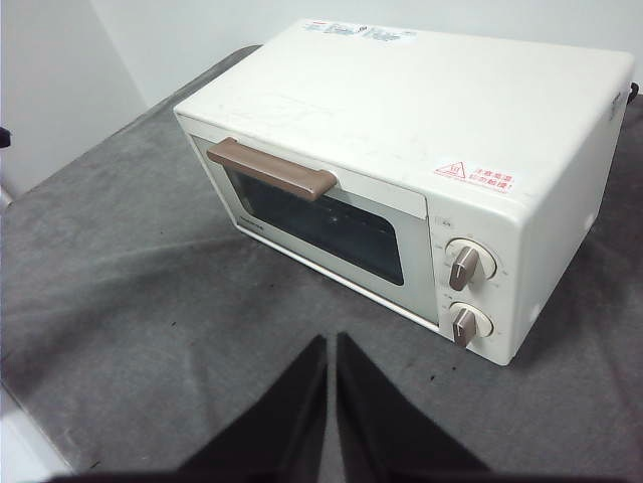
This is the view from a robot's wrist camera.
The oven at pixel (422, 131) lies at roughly 34.4 centimeters from the camera.
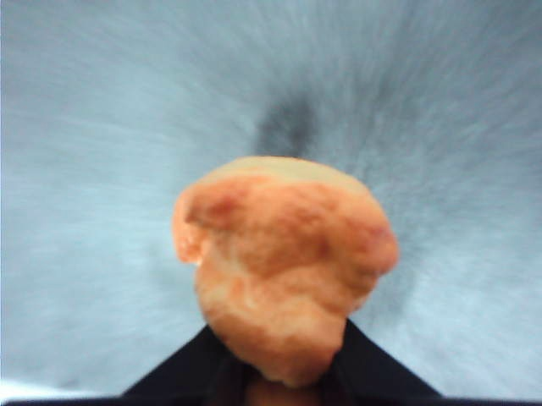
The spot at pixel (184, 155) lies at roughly 13.9 centimeters from the camera.
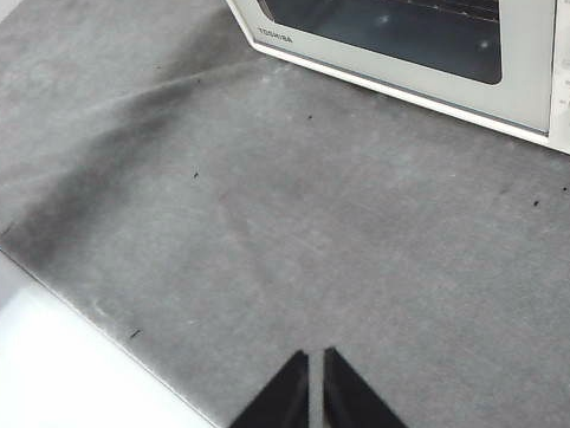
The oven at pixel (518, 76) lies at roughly 34.0 centimeters from the camera.
